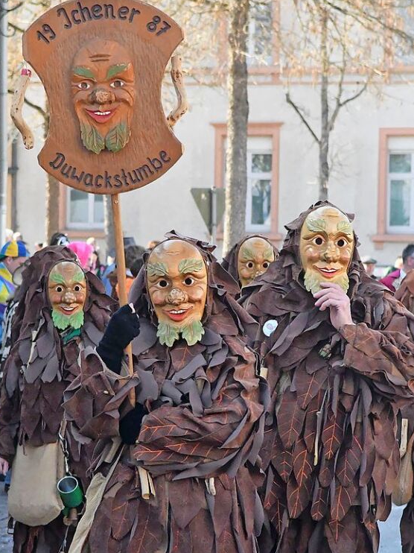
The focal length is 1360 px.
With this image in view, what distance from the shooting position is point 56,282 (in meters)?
6.43

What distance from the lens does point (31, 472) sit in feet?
21.0

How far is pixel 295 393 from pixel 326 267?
19.7 inches

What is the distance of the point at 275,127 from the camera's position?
32.3 m

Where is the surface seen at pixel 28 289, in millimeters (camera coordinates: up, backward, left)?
(-64, -6652, 874)

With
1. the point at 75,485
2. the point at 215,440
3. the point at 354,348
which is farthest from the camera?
the point at 75,485

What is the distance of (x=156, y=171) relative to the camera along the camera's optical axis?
14.8 feet

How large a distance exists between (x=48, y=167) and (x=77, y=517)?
2.38 m

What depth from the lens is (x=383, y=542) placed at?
8.71m

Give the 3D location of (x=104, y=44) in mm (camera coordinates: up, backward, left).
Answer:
(758, -4461, 335)

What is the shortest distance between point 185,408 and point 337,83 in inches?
1086

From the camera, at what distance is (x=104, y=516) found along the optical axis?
14.0 feet

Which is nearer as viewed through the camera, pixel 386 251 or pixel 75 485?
pixel 75 485

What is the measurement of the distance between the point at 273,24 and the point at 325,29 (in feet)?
5.04

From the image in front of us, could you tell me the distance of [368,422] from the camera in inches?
202

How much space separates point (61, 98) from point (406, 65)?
90.1ft

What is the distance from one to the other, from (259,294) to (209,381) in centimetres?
119

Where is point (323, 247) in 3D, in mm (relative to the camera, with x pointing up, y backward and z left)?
(111, -5256, -451)

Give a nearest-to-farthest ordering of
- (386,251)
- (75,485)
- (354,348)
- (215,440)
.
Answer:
(215,440)
(354,348)
(75,485)
(386,251)

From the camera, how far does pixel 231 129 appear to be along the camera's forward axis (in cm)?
2026

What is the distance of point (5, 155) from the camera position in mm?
19976

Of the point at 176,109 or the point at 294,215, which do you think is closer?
the point at 176,109

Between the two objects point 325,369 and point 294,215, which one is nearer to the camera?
point 325,369
